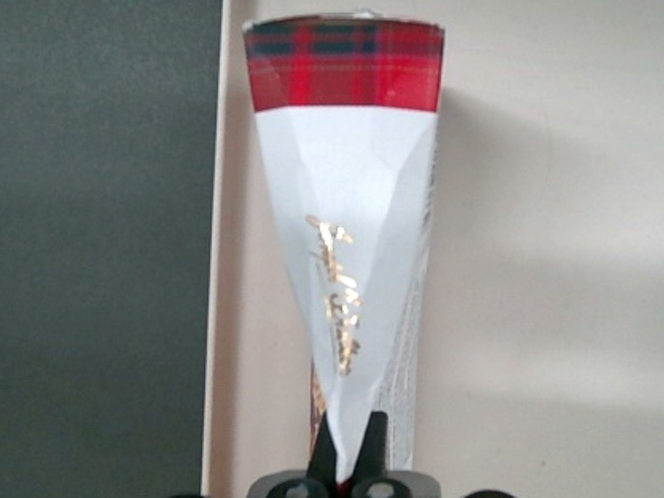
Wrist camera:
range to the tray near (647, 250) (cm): 22.6
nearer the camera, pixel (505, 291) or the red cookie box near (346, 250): red cookie box near (346, 250)
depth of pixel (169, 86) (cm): 23.7
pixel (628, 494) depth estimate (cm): 24.0
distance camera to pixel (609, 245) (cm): 22.8
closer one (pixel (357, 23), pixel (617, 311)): pixel (357, 23)
